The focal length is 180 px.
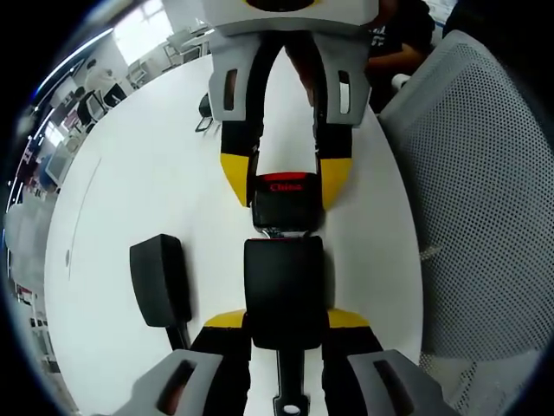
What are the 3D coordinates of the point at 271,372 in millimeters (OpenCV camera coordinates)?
(-11, 118, 106)

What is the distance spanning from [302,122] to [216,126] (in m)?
0.105

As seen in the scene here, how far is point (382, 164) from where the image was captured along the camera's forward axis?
16.0 cm

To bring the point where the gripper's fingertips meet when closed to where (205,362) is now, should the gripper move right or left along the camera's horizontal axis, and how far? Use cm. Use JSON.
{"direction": "left", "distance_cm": 3.3}

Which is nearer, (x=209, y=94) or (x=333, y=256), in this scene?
(x=209, y=94)

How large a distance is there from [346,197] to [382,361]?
12.9cm

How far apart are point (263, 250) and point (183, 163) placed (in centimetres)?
15.0

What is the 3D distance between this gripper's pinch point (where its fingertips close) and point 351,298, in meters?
0.046

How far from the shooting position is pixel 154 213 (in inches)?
6.34

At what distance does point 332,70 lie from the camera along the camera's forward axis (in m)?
0.077

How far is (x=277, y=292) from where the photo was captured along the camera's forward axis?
0.101 metres

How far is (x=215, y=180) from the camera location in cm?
16.7

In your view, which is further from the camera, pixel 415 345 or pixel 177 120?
pixel 177 120

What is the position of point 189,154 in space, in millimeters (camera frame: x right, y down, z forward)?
(-112, -76, 183)

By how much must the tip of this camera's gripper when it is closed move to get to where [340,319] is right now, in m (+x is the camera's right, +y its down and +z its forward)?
(0.025, -0.006, -0.032)

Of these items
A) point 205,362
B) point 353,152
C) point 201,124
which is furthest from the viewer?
point 201,124

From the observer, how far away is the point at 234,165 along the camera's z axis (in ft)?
0.395

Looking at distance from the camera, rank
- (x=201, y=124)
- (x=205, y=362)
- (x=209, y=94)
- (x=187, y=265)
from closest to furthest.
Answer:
(x=205, y=362), (x=209, y=94), (x=187, y=265), (x=201, y=124)

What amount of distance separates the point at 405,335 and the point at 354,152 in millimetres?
178

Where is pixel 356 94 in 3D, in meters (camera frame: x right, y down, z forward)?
(0.042, -0.075, 0.085)

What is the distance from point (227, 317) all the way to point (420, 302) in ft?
0.492

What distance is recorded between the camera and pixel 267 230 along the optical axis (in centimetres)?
13.5

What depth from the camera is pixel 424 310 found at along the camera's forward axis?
0.121 metres

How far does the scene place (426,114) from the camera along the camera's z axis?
0.131 metres

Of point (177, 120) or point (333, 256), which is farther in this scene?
point (177, 120)

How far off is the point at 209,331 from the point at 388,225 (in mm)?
149

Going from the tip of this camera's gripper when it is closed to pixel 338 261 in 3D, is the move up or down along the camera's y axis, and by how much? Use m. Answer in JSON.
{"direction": "up", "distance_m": 0.027}
